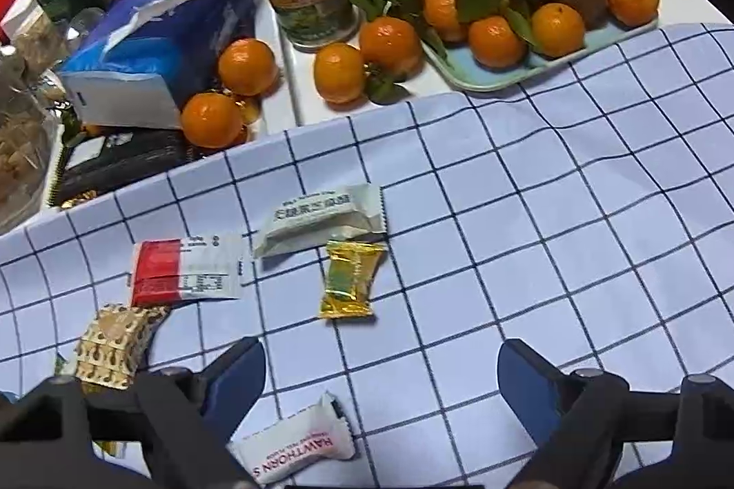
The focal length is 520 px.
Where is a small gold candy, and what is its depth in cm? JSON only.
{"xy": [350, 280], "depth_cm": 26.8}
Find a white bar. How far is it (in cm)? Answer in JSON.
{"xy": [319, 221], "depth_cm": 28.8}
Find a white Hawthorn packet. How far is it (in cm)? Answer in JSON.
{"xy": [299, 445], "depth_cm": 22.8}
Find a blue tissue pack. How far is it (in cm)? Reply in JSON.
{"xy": [161, 45], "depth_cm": 31.5}
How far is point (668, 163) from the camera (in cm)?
28.5
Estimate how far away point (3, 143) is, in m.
0.343
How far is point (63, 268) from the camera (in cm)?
31.2
